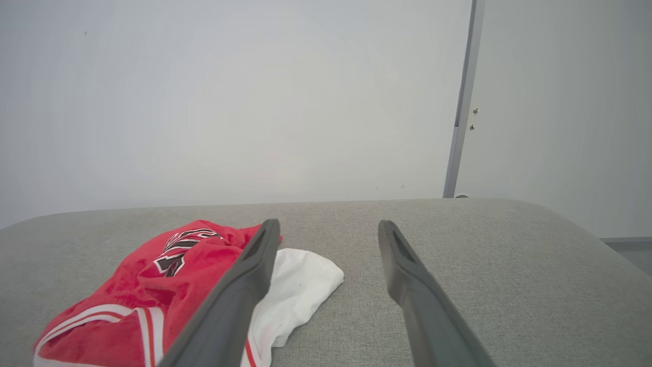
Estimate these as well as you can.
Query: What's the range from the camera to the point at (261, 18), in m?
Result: The camera's distance to the point at (261, 18) comes out to 0.460 metres.
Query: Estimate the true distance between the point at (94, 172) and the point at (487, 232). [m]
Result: The vector from the point at (94, 172) to the point at (487, 232) has a length of 0.782 metres.
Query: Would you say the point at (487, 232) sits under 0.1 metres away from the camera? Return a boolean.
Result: False
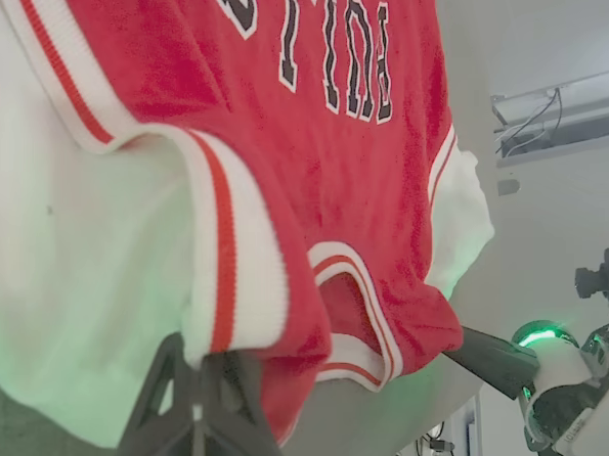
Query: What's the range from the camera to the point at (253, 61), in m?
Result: The camera's distance to the point at (253, 61) comes out to 0.165 metres.
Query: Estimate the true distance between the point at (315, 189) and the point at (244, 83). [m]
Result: The vector from the point at (315, 189) to the point at (244, 83) has a length of 0.058 metres.
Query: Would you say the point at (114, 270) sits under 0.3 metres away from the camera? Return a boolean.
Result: True
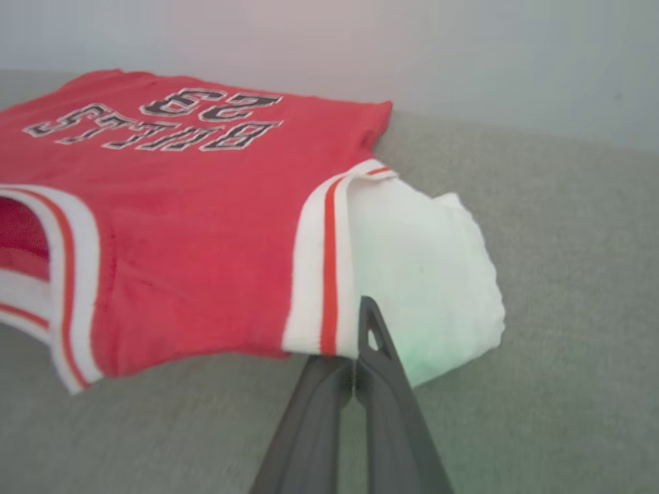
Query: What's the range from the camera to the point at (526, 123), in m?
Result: The camera's distance to the point at (526, 123) comes out to 0.381 metres.
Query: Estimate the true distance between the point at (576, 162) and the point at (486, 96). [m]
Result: The vector from the point at (576, 162) to the point at (486, 96) has a length of 0.169 metres.
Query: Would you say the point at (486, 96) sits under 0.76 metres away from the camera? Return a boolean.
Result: True
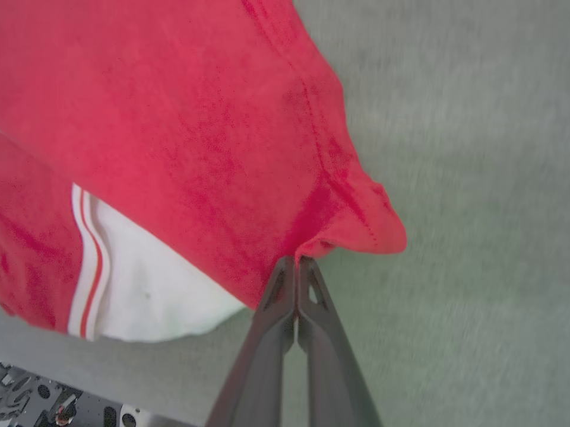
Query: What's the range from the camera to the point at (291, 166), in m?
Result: The camera's distance to the point at (291, 166) comes out to 0.137 metres.
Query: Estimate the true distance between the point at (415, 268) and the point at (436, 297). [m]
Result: The vector from the point at (415, 268) to the point at (436, 297) has a length of 0.018 metres.
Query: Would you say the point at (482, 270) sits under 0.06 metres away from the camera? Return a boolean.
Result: False
